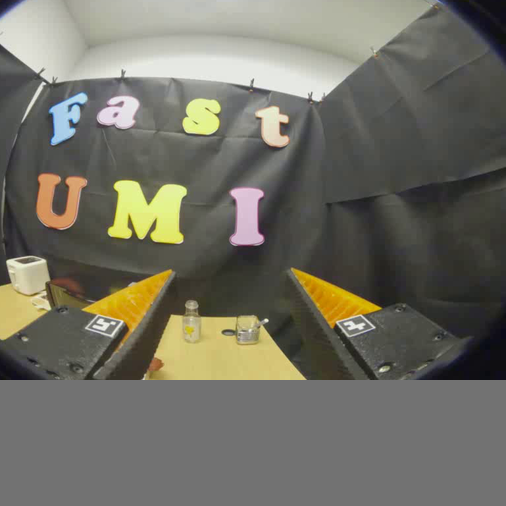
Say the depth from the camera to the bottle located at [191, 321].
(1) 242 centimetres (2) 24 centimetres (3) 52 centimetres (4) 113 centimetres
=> (3) 52 centimetres
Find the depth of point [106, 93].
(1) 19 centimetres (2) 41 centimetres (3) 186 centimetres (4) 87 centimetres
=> (4) 87 centimetres
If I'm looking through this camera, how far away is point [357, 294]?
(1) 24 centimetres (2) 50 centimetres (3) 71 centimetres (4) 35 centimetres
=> (3) 71 centimetres
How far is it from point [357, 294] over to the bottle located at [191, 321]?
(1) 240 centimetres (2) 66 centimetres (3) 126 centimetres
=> (2) 66 centimetres
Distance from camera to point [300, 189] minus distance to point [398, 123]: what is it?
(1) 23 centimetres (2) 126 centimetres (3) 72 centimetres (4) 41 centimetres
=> (4) 41 centimetres
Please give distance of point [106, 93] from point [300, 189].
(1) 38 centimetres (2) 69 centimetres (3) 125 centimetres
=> (3) 125 centimetres
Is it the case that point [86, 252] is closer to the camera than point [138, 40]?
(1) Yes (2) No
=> (1) Yes
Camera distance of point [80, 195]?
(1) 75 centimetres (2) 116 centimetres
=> (1) 75 centimetres
